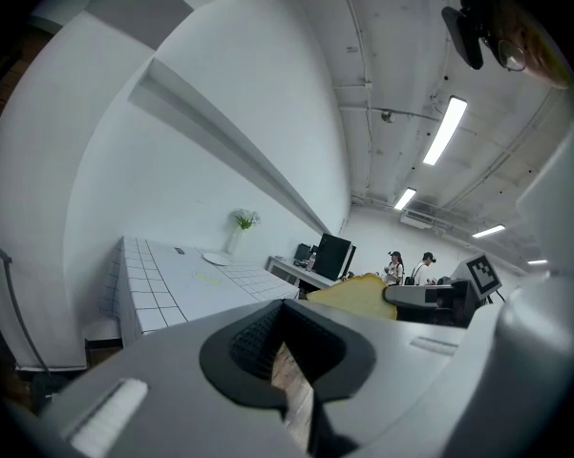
What's the camera depth reading for the white plate at <216, 259>? Round it. -> 3 feet
Of pixel <289, 228> and the bread at <358, 296>, which sits deeper in the scene? -> pixel <289, 228>
What's the depth of pixel <372, 175> in this frame? Round it. -> 10 feet
Estimate the camera's range to pixel <312, 268>. Round it. -> 5 feet
How far does the white plate at <216, 259> sit from the bread at <358, 296>? Round it. -> 3 feet
So how far away from us is pixel <371, 114> in this picture? Round it. -> 5 feet
If you measured from the camera, would pixel <222, 230> or pixel <195, 238> be closer? -> pixel <195, 238>
